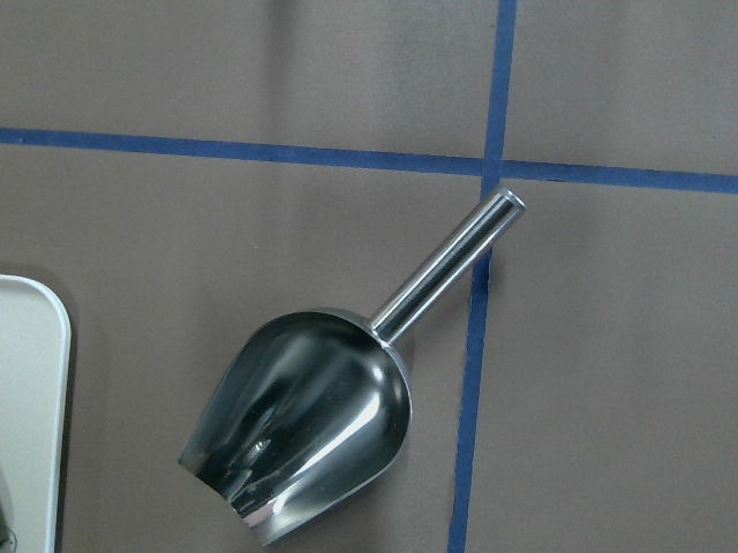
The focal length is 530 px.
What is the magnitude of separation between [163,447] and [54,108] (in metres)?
0.22

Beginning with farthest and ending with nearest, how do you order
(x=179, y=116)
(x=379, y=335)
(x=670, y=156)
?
1. (x=179, y=116)
2. (x=670, y=156)
3. (x=379, y=335)

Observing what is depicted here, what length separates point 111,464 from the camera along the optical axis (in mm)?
328

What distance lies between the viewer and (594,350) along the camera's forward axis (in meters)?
0.30

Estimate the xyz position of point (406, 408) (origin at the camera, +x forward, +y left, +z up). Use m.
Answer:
(0.267, -0.018, -0.067)

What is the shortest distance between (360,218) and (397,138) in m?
0.05

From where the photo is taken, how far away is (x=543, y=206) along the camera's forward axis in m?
0.30

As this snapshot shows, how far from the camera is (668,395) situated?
0.977 ft

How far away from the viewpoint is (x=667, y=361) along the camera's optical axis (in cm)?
29.7

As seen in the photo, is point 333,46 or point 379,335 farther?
point 333,46

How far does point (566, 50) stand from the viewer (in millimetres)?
298

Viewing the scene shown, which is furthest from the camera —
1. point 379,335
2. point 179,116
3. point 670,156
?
point 179,116

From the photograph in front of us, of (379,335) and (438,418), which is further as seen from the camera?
(438,418)

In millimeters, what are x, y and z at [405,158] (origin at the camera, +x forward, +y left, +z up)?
(308, -20, 67)

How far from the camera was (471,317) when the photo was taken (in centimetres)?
30.6

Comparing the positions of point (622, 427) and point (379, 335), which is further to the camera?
point (622, 427)

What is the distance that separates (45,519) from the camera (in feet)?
1.08

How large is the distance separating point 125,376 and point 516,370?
0.23 meters

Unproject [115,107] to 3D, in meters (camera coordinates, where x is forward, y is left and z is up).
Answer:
(0.323, 0.154, 0.102)

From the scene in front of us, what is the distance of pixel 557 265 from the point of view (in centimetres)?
30.1

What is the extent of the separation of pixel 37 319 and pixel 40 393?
4.6 cm

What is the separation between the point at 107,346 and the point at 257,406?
0.366 ft

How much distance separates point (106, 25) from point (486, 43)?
0.23m
